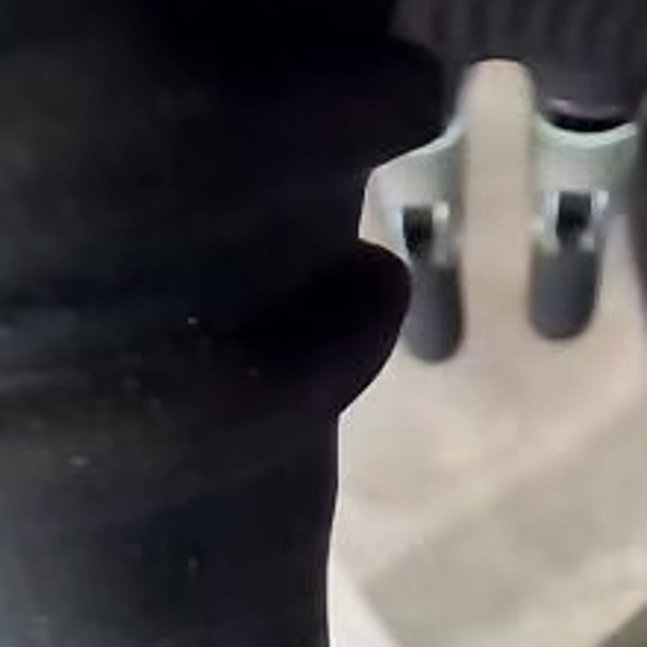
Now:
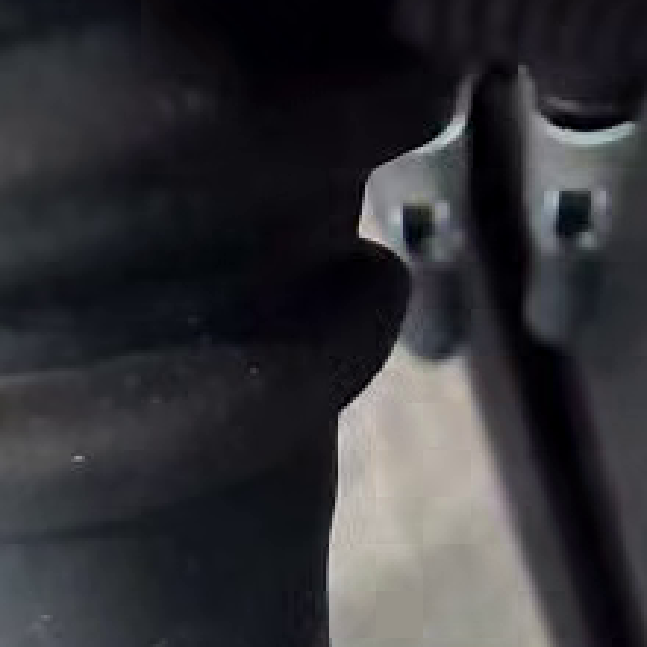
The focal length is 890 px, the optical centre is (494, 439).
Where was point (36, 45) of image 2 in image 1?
on the gripper
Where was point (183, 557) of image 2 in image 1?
on the gripper
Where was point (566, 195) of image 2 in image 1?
on the gripper
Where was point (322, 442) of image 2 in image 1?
on the gripper
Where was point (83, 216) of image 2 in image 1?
on the gripper
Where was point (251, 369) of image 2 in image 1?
on the gripper
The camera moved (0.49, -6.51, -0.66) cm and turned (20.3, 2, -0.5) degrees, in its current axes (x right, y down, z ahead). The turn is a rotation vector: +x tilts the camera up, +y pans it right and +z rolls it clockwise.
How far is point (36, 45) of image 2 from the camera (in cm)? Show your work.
In image 1: it moves with the camera, so can't triangulate
Depth by eye ≈ 4.3 cm
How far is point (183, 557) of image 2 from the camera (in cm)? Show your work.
In image 1: it moves with the camera, so can't triangulate
Depth by eye ≈ 6.4 cm
